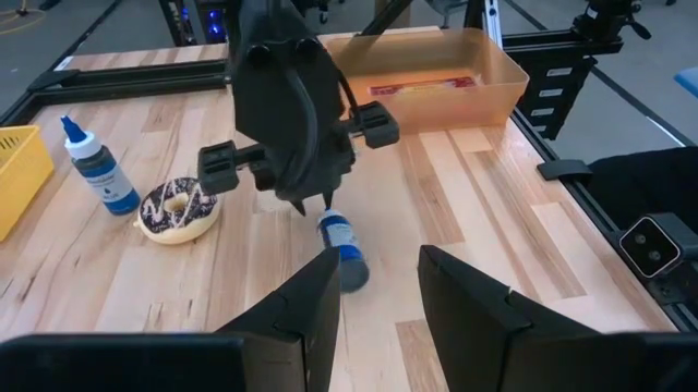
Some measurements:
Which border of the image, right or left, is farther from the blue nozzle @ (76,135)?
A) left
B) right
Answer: B
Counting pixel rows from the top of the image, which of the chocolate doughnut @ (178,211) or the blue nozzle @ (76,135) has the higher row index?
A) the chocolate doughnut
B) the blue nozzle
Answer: A
